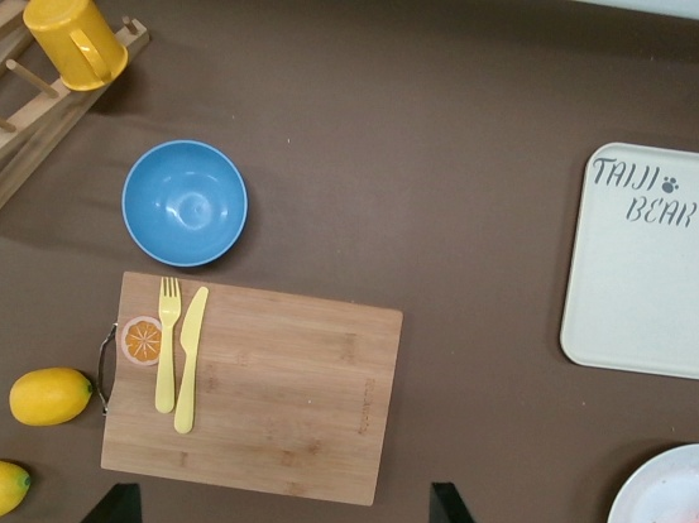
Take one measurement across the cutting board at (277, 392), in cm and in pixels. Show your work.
True size ≈ 32.4 cm
Edge pixels: (115, 369), (387, 408)
Apparent size = √((387 - 115)² + (408 - 369)²) = 275 px
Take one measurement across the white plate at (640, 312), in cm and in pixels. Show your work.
True size ≈ 26.7 cm
Edge pixels: (637, 370), (663, 149)
Apparent size = √((663 - 637)² + (370 - 149)²) = 223 px
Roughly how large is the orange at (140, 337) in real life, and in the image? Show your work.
True size ≈ 5.6 cm
Edge pixels: (138, 364), (142, 316)
Apparent size = √((142 - 138)² + (364 - 316)²) = 48 px
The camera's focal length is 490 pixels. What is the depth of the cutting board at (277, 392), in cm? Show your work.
Distance = focal length · true size / apparent size = 490 · 32.4 / 275 = 57.7 cm
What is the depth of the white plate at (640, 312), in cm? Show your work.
Distance = focal length · true size / apparent size = 490 · 26.7 / 223 = 58.7 cm
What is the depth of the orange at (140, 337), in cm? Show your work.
Distance = focal length · true size / apparent size = 490 · 5.6 / 48 = 57.2 cm
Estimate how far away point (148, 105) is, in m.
0.572
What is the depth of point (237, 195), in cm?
54.7
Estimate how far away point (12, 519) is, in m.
0.597
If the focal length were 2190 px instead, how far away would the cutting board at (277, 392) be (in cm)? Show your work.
Distance = focal length · true size / apparent size = 2190 · 32.4 / 275 = 258.0 cm
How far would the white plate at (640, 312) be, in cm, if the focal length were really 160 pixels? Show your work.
Distance = focal length · true size / apparent size = 160 · 26.7 / 223 = 19.2 cm
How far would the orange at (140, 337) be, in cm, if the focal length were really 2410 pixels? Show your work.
Distance = focal length · true size / apparent size = 2410 · 5.6 / 48 = 281.2 cm
